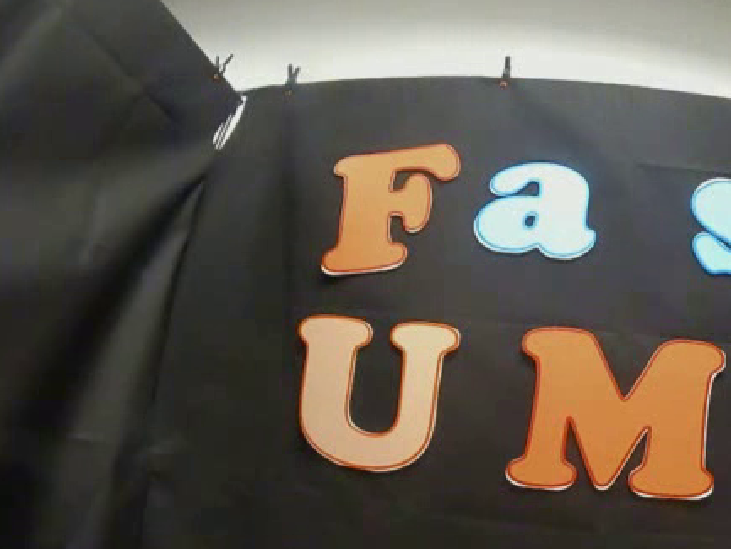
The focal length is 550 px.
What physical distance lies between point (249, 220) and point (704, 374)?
97.9 centimetres

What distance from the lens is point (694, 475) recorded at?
28.01 inches

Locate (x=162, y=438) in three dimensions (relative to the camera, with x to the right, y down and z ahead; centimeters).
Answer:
(-40.7, 33.5, 97.8)

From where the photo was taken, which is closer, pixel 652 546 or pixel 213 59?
pixel 652 546

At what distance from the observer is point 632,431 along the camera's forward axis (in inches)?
30.51

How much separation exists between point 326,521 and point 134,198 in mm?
809

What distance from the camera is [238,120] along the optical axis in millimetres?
1398

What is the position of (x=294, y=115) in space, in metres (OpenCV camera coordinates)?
(-0.206, -0.480, 1.413)

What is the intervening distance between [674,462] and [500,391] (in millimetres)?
323

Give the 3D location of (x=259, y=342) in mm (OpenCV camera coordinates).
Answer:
(-212, 144, 1069)

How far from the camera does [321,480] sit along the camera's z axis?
2.993 ft

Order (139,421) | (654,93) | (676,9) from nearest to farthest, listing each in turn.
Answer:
(139,421) → (654,93) → (676,9)

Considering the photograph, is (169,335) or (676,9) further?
(676,9)

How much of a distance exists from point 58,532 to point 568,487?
0.896 meters

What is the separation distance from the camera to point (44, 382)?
82.3 centimetres

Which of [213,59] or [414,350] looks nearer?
[414,350]

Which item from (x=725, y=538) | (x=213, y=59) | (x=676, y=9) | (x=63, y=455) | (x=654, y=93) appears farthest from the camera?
(x=676, y=9)

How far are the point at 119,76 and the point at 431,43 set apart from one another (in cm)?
124.8

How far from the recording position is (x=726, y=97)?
3.709 feet

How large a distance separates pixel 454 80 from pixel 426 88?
3.08 inches

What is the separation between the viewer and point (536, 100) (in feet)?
4.047

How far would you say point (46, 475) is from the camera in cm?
79.3

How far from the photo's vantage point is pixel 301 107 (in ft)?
4.693
